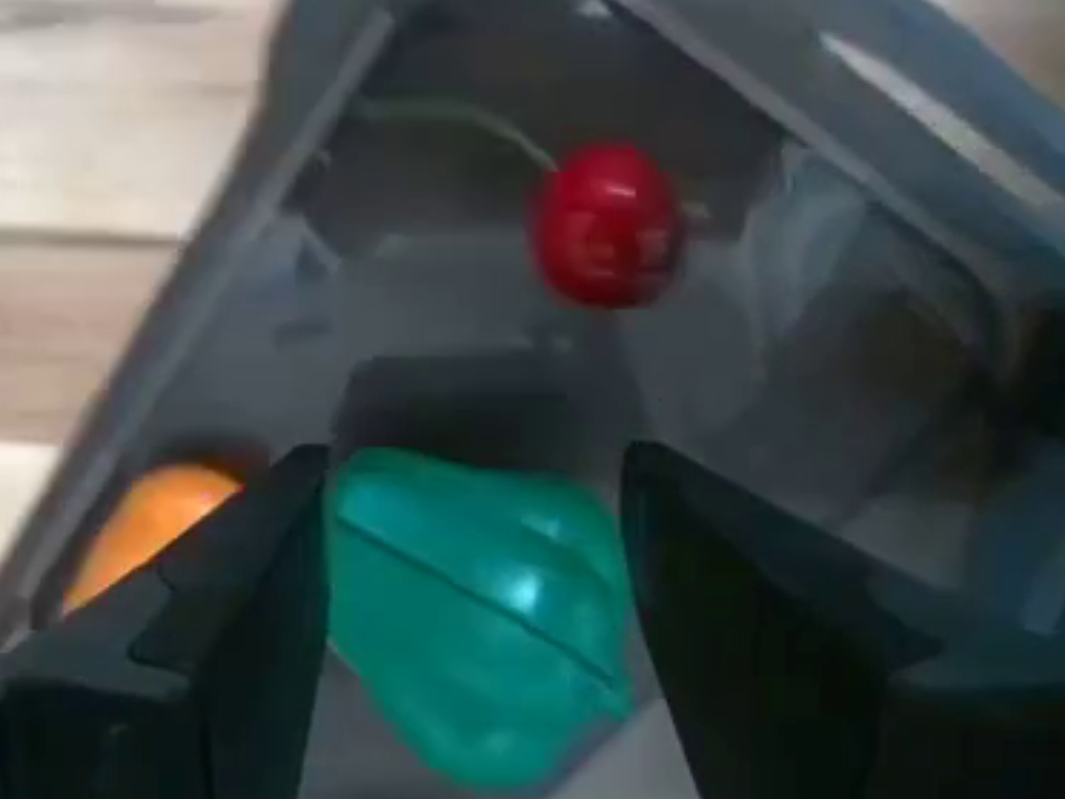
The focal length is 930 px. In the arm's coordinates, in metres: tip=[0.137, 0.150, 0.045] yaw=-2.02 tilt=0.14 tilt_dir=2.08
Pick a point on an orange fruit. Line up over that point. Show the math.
Orange fruit: at (176, 494)
Going straight down, the gripper lands at: (490, 278)
Gap right in the image ≈ -0.052 m
Gap up in the image ≈ -0.034 m
Image right, in the arm's axes = (cos(yaw), sin(yaw)) = (cos(-2.02), sin(-2.02)) = (-0.434, -0.901)
Image up, in the arm's axes = (-sin(yaw), cos(yaw)) = (0.901, -0.434)
Move = gap right * image right + gap up * image up = -0.052 * (-0.434, -0.901) + (-0.034) * (0.901, -0.434) = (-0.008, 0.062) m
New position = tip + move = (0.137, 0.150) + (-0.008, 0.062) = (0.129, 0.212) m
Distance to move = sqrt((-0.008)^2 + 0.062^2) = 0.063 m
Lined up before moving (within 0.02 m)? 0.063 >= 0.02, so no
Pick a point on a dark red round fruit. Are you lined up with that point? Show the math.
Dark red round fruit: at (608, 216)
Going straight down, the gripper lands at: (490, 278)
Gap right in the image ≈ 0.018 m
Gap up in the image ≈ 0.016 m
Image right, in the arm's axes = (cos(yaw), sin(yaw)) = (cos(-2.02), sin(-2.02)) = (-0.434, -0.901)
Image up, in the arm's axes = (-sin(yaw), cos(yaw)) = (0.901, -0.434)
Move = gap right * image right + gap up * image up = 0.018 * (-0.434, -0.901) + 0.016 * (0.901, -0.434) = (0.007, -0.023) m
New position = tip + move = (0.137, 0.150) + (0.007, -0.023) = (0.144, 0.127) m
Distance to move = sqrt(0.007^2 + (-0.023)^2) = 0.024 m
Lined up (within 0.02 m)? 0.024 >= 0.02, so no
